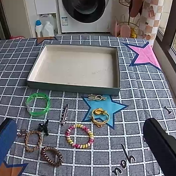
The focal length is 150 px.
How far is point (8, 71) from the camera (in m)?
0.538
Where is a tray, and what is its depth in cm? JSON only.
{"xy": [115, 66], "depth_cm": 52.5}
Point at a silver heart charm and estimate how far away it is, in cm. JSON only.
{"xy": [21, 132], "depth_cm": 36.3}
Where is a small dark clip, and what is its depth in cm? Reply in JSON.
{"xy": [44, 127], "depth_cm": 36.3}
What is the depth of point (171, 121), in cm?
36.2
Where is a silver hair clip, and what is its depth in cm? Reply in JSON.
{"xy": [65, 114], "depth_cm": 39.8}
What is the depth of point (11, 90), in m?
0.471
